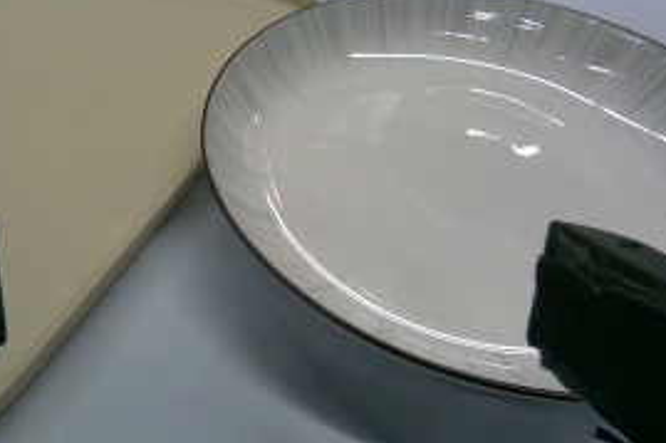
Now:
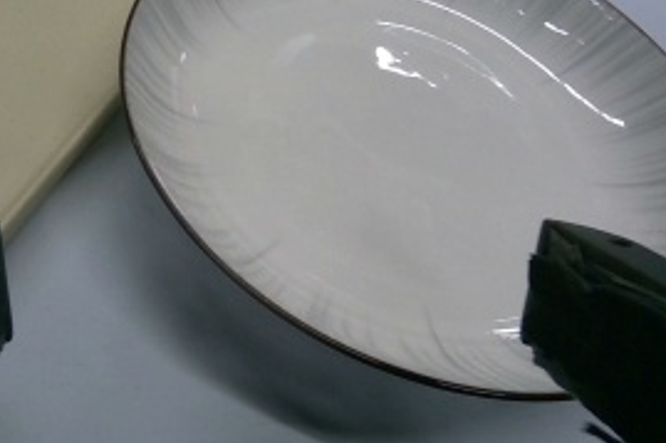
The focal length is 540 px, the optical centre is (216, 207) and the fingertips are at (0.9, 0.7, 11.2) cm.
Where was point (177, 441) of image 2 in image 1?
out of view
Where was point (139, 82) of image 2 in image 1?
[217, 146]
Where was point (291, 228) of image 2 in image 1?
[358, 263]
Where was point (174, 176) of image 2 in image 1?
[251, 221]
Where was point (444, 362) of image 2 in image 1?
[508, 374]
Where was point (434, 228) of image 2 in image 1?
[499, 260]
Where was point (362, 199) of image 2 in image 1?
[425, 236]
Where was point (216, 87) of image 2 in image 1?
[286, 150]
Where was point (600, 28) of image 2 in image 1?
[658, 67]
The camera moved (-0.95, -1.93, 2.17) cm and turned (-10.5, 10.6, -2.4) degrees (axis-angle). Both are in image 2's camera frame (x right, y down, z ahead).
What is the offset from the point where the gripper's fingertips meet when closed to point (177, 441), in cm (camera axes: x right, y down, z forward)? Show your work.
In image 1: out of view, so can't triangulate
Depth ≈ 13.0 cm
Right of the camera = (x - centre x) · depth / focal length = (177 - 216) · 13.0 / 540 = -0.9 cm
Down from the camera = (y - centre y) · depth / focal length = (441 - 207) · 13.0 / 540 = 5.6 cm
From the fingertips = (right, down, depth) - fingertips = (-0.9, 5.6, 13.0) - (0.9, 0.7, 11.2) = (-1.8, 4.9, 1.8) cm
Between the fingers? no
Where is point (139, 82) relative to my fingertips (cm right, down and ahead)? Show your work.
In image 1: (217, 146)
Lens distortion: small
With the camera's turn undone = (217, 146) rotated by (10.5, -10.6, 2.4) degrees = (119, 38)
Shift in y = 38 - 82 = -44 px
Pixels from centre = 38 - 207 = -169 px
Depth = (focal length · move down - pixels from centre · move ahead) / shift = (540 · (-1.93) - (-169) · 2.17) / (-44) = (-1042.2 - (-366.73)) / (-44) = -675.47 / (-44) = 15.4 cm
Right of the camera = (x - centre x) · depth / focal length = (139 - 216) · 15.4 / 540 = -2.2 cm
Down from the camera = (y - centre y) · depth / focal length = (82 - 207) · 15.4 / 540 = -3.6 cm
From the fingertips = (right, down, depth) - fingertips = (-2.2, -3.6, 15.4) - (0.9, 0.7, 11.2) = (-3.1, -4.3, 4.2) cm
Between the fingers? no
